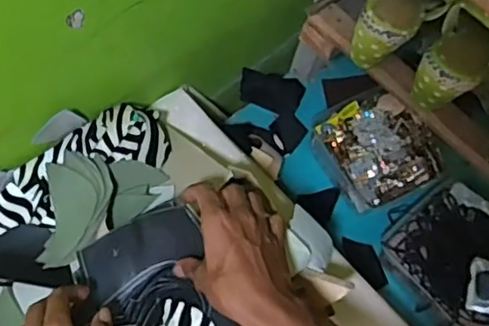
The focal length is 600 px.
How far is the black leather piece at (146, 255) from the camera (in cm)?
59.1
